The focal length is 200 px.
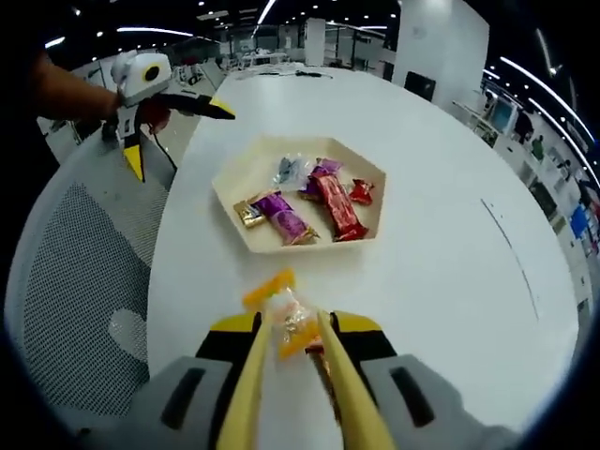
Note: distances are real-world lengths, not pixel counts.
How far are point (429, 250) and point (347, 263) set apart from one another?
115 mm

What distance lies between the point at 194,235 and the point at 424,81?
9.526 ft

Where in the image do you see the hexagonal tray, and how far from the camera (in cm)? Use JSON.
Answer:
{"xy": [375, 173], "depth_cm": 24.8}

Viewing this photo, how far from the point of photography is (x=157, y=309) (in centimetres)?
15.5

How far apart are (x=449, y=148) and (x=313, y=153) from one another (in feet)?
1.42

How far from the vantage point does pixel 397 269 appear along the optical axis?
19.2cm

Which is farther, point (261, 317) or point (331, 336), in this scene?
point (261, 317)

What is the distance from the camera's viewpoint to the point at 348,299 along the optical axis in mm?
173

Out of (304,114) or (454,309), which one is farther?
(304,114)

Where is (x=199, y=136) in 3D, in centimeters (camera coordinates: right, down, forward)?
(-22.4, -20.8, 37.9)

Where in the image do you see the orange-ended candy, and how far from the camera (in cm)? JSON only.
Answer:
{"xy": [281, 314], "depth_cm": 14.0}

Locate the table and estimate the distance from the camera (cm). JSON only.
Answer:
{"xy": [450, 141], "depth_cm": 44.2}

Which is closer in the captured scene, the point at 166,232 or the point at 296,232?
the point at 296,232

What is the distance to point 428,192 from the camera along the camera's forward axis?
0.895 ft

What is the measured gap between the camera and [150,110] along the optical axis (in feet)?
0.70

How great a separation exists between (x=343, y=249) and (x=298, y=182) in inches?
3.93

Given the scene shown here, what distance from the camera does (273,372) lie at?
131mm

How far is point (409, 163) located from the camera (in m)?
0.32

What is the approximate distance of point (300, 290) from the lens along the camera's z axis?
0.588 feet

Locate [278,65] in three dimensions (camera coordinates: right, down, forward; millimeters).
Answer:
(-132, -1177, 1073)
